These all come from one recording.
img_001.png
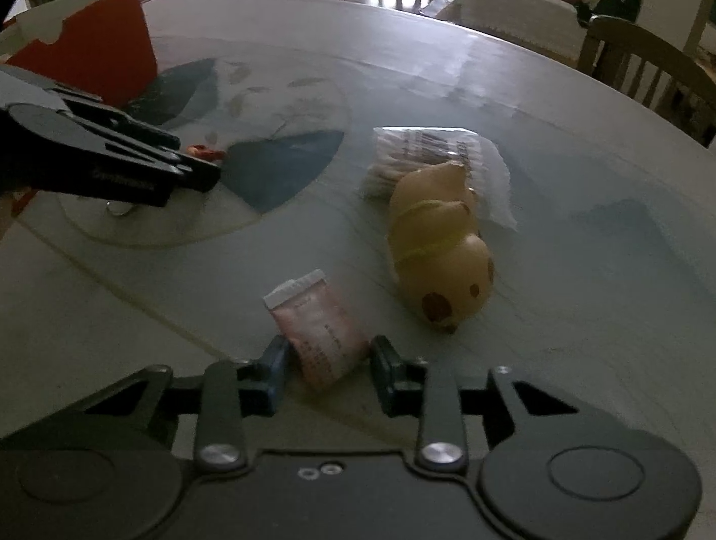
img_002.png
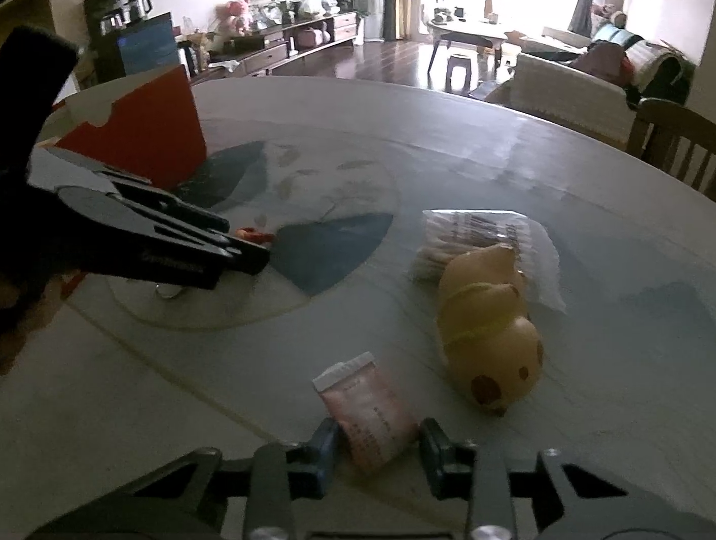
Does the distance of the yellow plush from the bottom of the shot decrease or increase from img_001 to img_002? decrease
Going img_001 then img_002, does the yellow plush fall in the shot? yes
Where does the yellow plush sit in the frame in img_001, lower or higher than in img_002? higher
